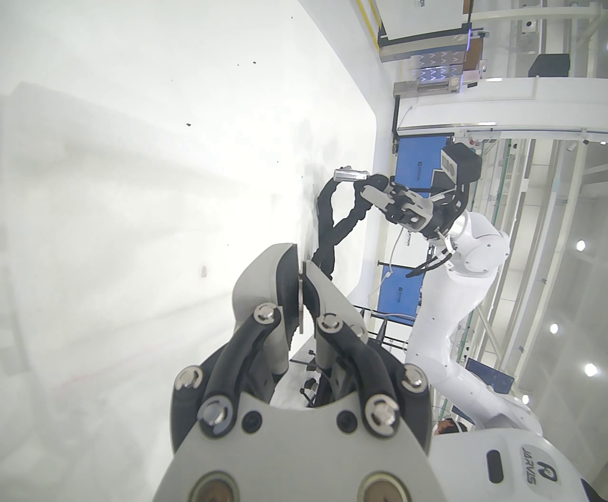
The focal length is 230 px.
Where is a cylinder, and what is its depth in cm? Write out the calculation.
Position in the image: (350, 174)
Opposite edges: (333, 175), (369, 175)
Span in pixels = 369 - 333 = 36 px
Physical span ≈ 5.8 cm
Distance from the camera = focal length × physical span / span in pixels = 230 × 5.8 / 36 = 37.1 cm
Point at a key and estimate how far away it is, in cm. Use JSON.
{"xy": [300, 304], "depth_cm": 12.2}
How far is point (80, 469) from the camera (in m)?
0.157
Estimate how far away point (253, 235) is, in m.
0.287
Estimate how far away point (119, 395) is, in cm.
17.7
